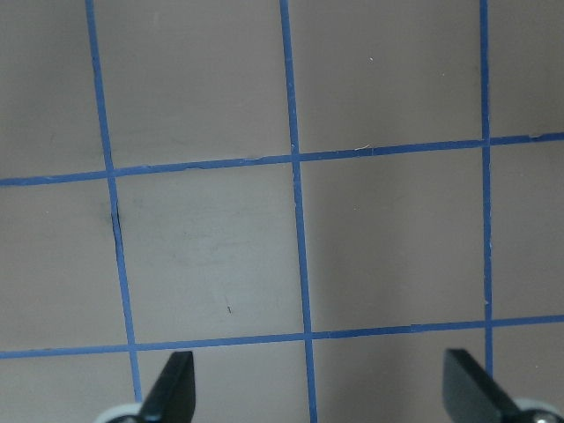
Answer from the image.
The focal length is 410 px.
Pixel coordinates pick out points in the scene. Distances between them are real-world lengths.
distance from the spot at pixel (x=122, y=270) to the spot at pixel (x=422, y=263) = 40 centimeters
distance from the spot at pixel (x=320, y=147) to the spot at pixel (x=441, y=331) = 29 centimeters
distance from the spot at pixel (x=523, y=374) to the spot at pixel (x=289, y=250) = 36 centimeters
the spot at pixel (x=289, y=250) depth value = 54 centimeters
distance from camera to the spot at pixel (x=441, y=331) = 54 centimeters
